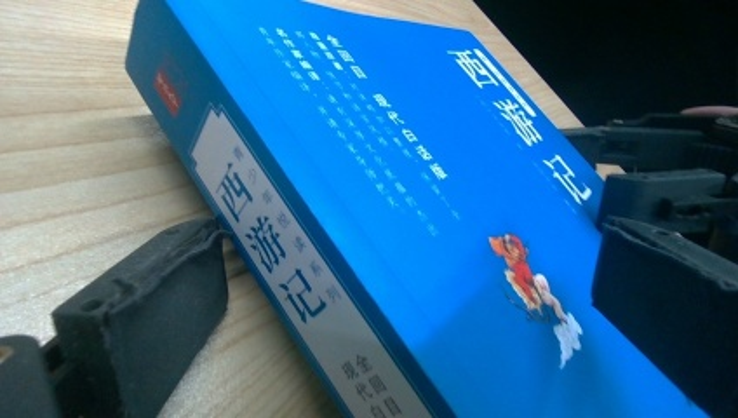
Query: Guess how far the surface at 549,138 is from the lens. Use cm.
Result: 17.8
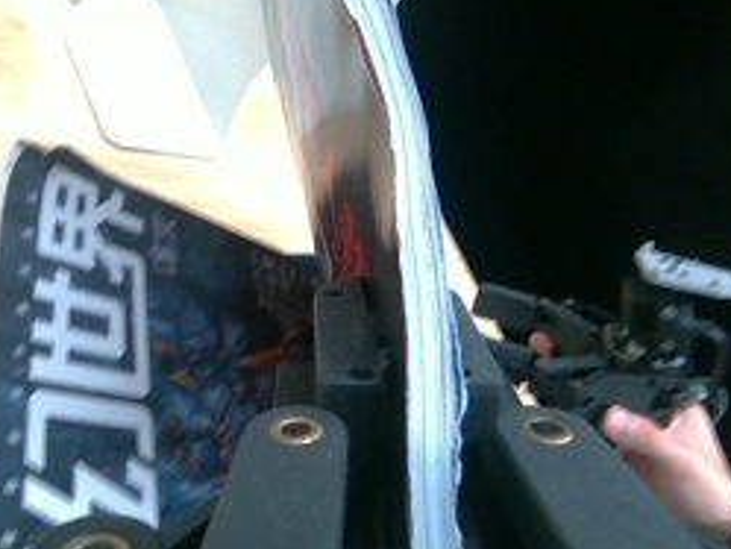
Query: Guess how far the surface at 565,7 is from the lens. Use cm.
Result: 127.4
